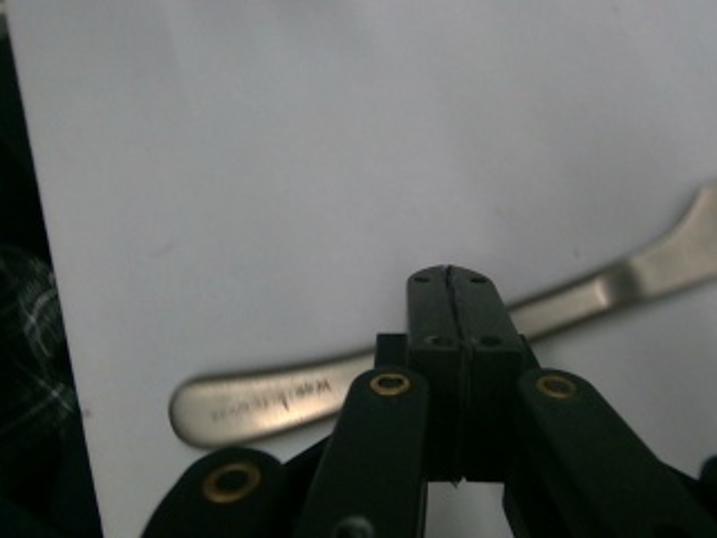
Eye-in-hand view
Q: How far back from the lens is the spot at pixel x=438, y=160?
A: 13.2 centimeters
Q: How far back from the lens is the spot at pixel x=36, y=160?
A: 15.0 centimeters
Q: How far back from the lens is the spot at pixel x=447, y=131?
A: 13.4 centimeters
